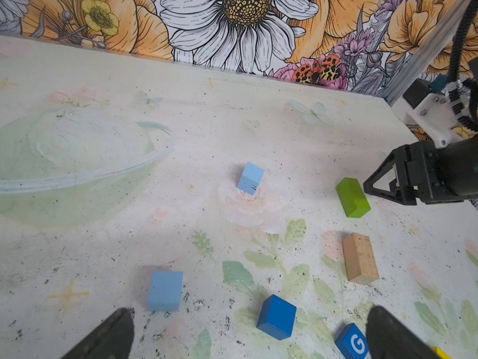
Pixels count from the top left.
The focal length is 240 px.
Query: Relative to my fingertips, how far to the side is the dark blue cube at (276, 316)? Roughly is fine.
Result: Right: 3 centimeters
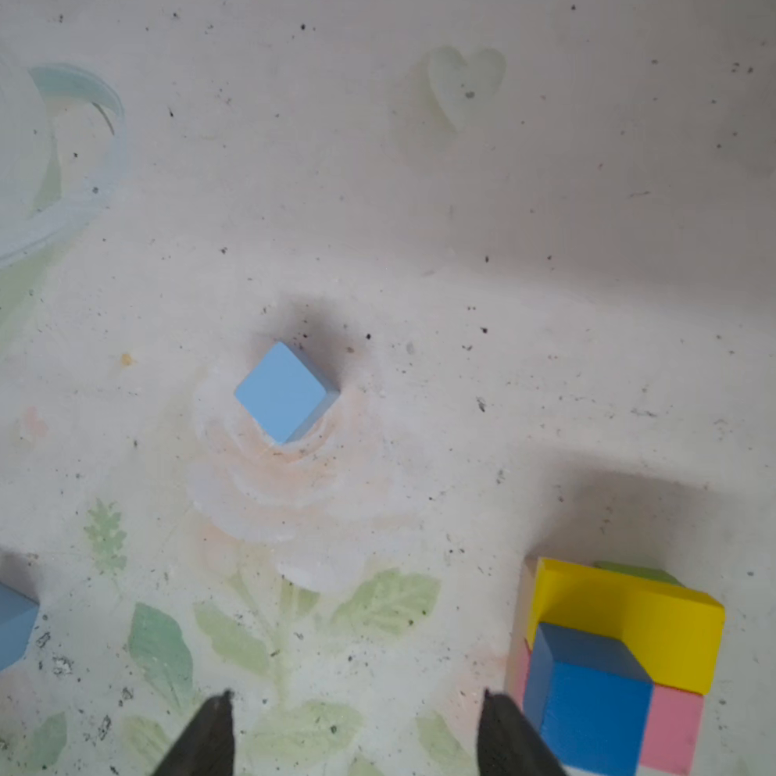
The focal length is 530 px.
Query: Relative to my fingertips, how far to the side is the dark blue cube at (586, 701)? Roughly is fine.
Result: Right: 7 centimeters
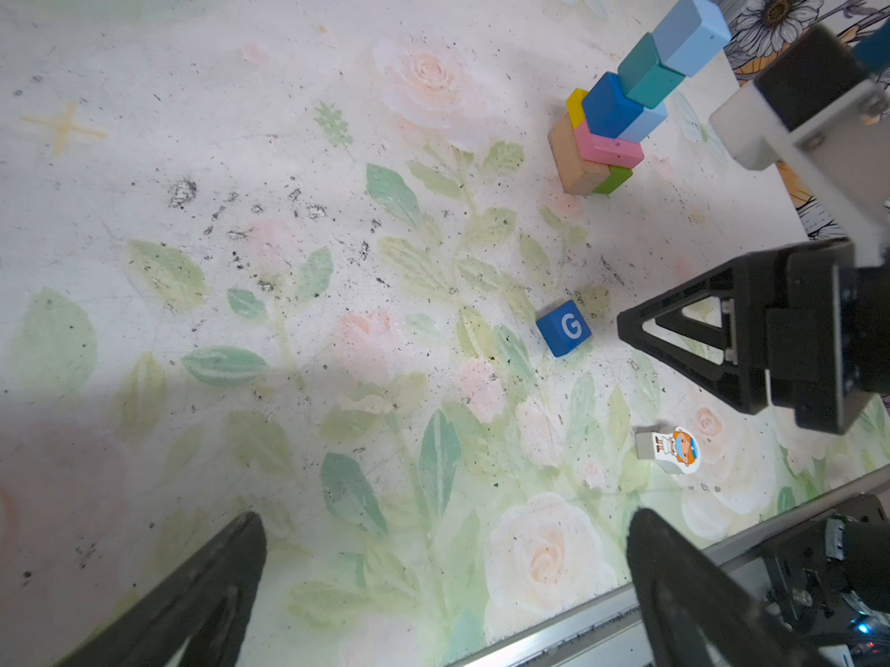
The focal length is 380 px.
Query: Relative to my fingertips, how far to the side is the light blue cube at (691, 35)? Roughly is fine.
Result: Right: 16 centimeters
